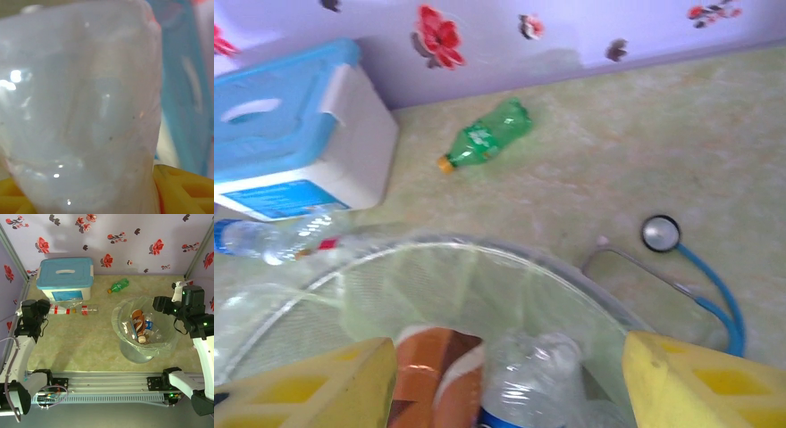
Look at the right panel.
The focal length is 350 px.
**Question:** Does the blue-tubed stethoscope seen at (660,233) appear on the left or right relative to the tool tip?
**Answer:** Right!

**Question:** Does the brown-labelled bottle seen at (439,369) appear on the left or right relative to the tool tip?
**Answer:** Left!

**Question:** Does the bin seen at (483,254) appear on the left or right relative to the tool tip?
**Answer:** Left!

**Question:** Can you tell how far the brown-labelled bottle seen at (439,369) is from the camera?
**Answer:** The brown-labelled bottle seen at (439,369) sits about 7.9 inches away.

